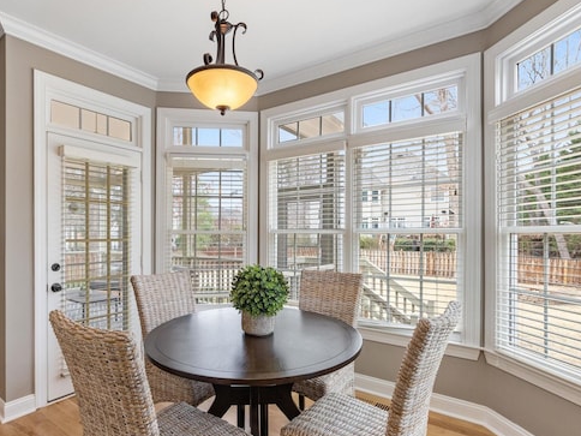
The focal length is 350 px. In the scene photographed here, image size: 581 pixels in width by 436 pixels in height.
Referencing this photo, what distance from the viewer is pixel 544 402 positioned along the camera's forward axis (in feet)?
7.05

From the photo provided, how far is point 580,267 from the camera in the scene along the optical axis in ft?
6.63

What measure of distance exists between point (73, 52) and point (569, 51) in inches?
133

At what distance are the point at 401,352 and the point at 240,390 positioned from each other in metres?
1.66

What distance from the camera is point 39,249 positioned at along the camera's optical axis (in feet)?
8.01

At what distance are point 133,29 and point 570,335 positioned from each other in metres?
3.45

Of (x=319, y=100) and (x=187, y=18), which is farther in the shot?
(x=319, y=100)

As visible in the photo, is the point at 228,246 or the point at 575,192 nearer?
the point at 575,192

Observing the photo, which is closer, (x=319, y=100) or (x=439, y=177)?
(x=439, y=177)

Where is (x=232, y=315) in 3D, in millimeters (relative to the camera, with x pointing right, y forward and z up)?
(-380, 2196, -626)

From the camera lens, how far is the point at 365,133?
304cm

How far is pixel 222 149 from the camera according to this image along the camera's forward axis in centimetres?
353

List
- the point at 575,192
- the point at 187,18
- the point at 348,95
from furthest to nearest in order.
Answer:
the point at 348,95, the point at 187,18, the point at 575,192

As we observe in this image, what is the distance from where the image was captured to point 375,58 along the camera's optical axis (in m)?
3.02

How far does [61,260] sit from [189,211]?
1.23 m

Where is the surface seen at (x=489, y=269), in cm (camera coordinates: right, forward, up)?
(134, 252, -36)

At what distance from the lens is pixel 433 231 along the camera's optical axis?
8.94 feet

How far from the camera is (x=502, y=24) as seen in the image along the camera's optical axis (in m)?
2.50

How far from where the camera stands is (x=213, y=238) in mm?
3492

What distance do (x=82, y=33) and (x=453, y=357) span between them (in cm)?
368

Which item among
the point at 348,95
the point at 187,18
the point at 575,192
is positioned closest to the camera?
the point at 575,192

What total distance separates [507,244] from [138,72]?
3.33 meters

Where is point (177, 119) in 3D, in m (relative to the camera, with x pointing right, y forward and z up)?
(-1.16, 3.50, 0.99)
